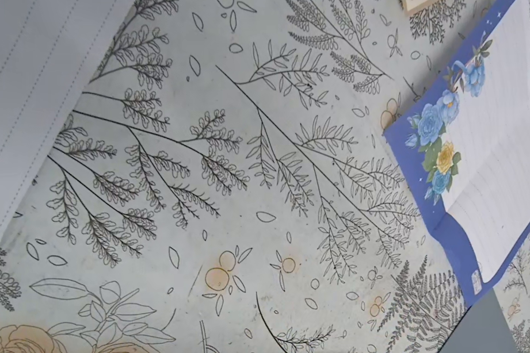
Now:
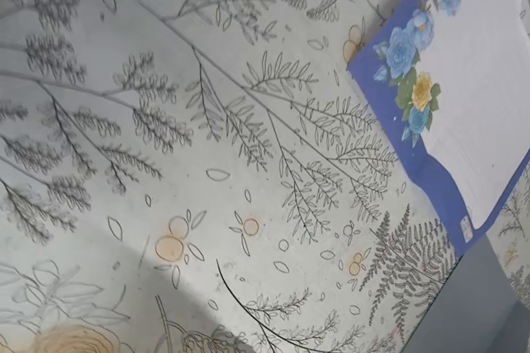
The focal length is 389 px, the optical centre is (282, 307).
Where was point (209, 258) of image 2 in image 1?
[250, 290]
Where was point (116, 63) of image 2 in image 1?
[194, 117]
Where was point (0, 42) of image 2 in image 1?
[104, 93]
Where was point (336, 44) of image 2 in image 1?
[375, 113]
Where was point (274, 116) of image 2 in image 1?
[318, 170]
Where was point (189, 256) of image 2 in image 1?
[233, 287]
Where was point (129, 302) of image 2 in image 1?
[176, 325]
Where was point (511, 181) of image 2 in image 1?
[517, 242]
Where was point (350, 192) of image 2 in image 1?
[377, 241]
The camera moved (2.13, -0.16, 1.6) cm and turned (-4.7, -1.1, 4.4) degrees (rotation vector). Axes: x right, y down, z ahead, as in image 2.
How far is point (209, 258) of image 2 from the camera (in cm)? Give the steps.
Match in image 1: (250, 290)
Lens distortion: small
Corrected for the turn = (250, 290) rotated by (4.7, 1.1, -4.4) degrees = (255, 260)
Disparity in x = 255 - 209 = 46 px
Pixels from centre = 255 - 282 = -27 px
Depth = (focal length * move right - pixels from centre * move ahead) / disparity = (389 * 2.13 - (-27) * 1.6) / 46 = (828.57 - (-43.2)) / 46 = 871.77 / 46 = 19.0 cm
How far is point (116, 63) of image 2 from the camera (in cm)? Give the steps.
Match in image 1: (194, 117)
Lens distortion: small, but non-square pixels can throw off triangulation
Depth by eye: about 14.7 cm
